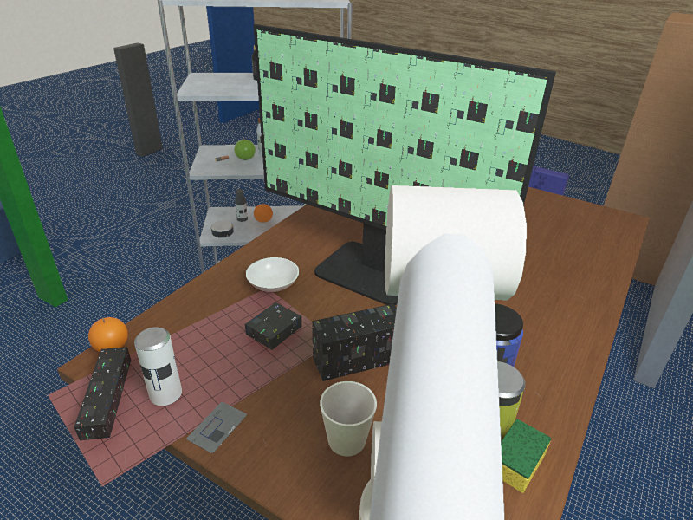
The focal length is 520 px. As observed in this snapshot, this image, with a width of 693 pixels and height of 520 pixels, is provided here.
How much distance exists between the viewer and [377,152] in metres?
1.03

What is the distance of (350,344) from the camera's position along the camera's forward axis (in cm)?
89.6

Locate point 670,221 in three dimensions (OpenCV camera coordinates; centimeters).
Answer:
(135.4, -16.1, 217.3)

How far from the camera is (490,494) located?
0.31m

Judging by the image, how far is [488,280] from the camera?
436mm

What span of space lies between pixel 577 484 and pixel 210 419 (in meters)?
1.18

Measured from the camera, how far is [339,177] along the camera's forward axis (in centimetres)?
111.5

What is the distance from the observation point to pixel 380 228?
1.12 meters

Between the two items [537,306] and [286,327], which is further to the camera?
[537,306]

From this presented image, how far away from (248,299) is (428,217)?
0.72m

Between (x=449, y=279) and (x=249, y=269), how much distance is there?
78.9 cm

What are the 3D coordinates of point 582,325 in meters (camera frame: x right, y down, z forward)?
(0.484, 0.134, 1.067)

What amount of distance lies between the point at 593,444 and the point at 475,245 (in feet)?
4.84

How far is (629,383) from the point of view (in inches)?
72.68

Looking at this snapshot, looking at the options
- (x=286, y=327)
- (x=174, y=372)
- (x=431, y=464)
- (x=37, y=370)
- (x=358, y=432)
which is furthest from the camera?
(x=37, y=370)

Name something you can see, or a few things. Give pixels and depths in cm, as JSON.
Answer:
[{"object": "box", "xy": [273, 325], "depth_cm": 100.0}, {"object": "monitor", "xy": [388, 132], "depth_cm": 99.8}, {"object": "can", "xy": [158, 366], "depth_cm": 81.5}]

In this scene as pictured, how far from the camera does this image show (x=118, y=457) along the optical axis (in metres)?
0.79

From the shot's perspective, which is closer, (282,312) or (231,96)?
(282,312)
